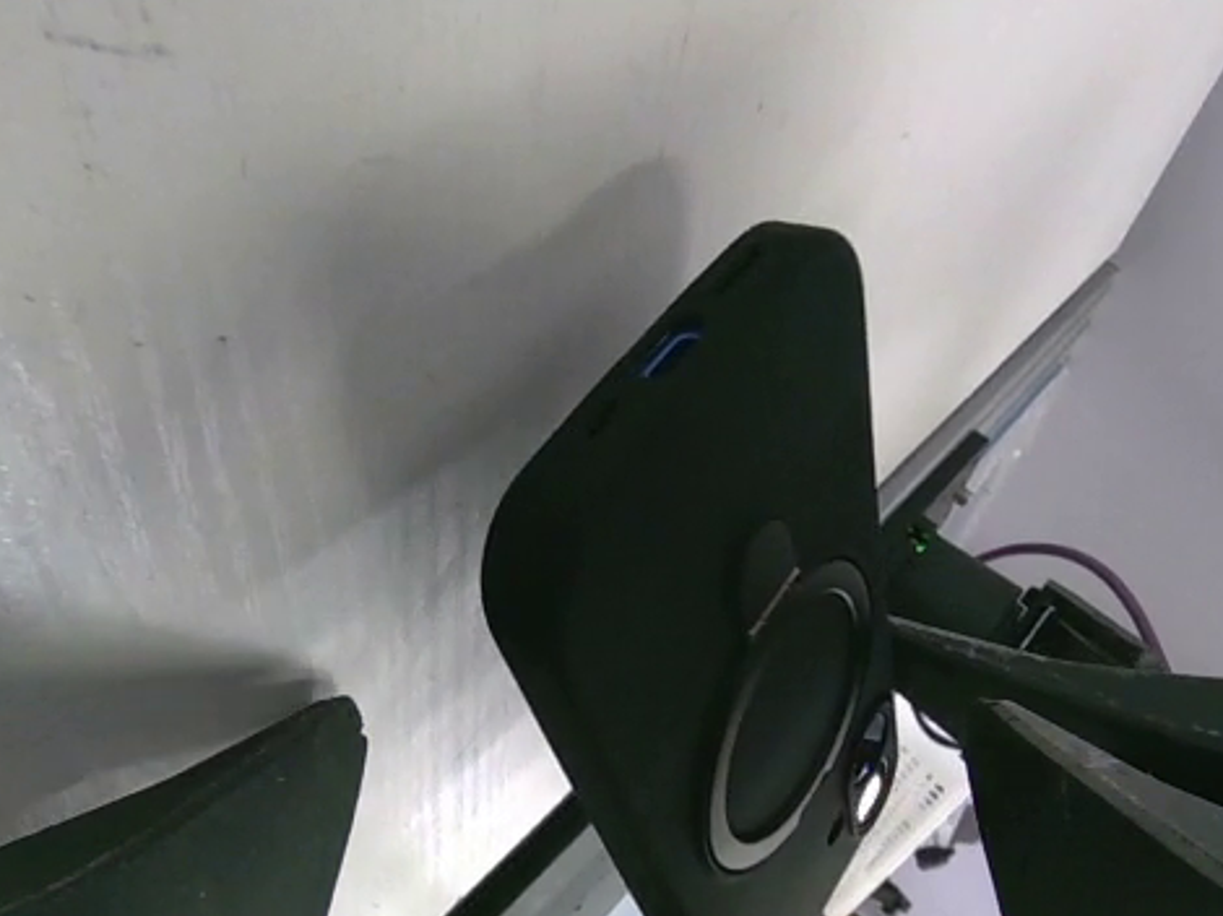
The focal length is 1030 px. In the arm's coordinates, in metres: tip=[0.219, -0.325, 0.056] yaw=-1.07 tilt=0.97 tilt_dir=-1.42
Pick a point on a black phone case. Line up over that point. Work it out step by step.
Black phone case: at (623, 534)
Going straight down, the gripper lands at: (461, 578)
Offset right in the picture ~ 0.007 m
Offset up in the picture ~ 0.037 m
Picture right, in the arm's axes = (cos(yaw), sin(yaw)) = (cos(-1.07), sin(-1.07)) = (0.480, -0.877)
Picture up, in the arm's axes = (-sin(yaw), cos(yaw)) = (0.877, 0.480)
Move = offset right * picture right + offset up * picture up = 0.007 * (0.480, -0.877) + 0.037 * (0.877, 0.480) = (0.036, 0.012) m
Goal = tip + move = (0.219, -0.325) + (0.036, 0.012) = (0.255, -0.313) m
Distance to move = sqrt(0.036**2 + 0.012**2) = 0.038 m
Lined up before the move (within 0.02 m)? 0.038 >= 0.02, so no
